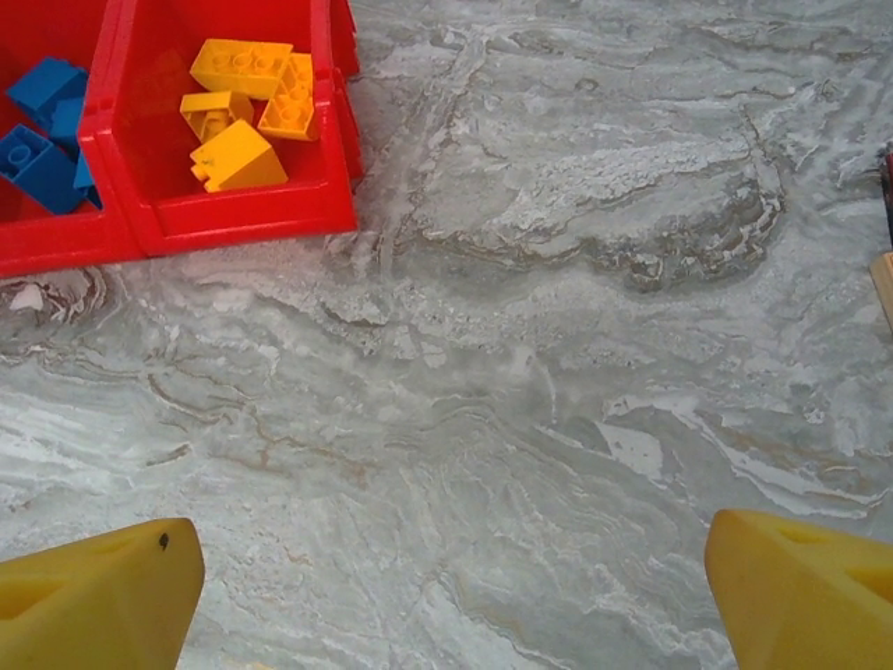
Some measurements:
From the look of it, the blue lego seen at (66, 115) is 13 in from the camera.
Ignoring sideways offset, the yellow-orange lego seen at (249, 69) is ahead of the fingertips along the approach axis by 13 in.
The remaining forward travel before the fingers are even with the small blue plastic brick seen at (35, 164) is 10 in.
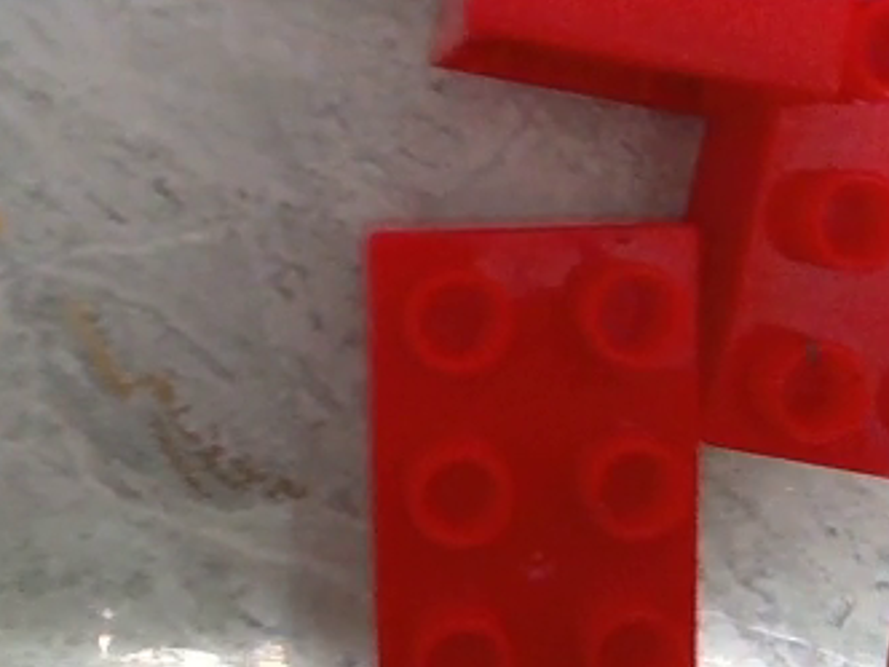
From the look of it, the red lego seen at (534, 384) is 4 in from the camera.
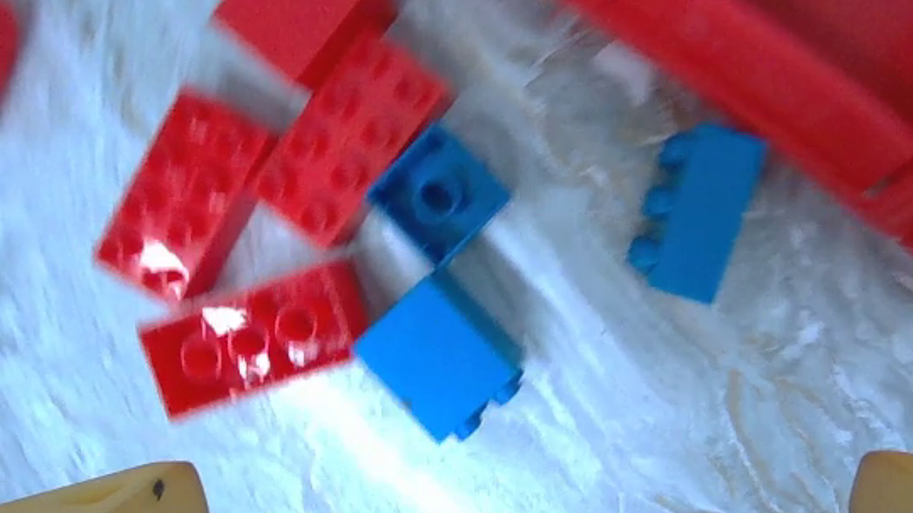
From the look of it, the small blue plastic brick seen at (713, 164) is 7 in from the camera.
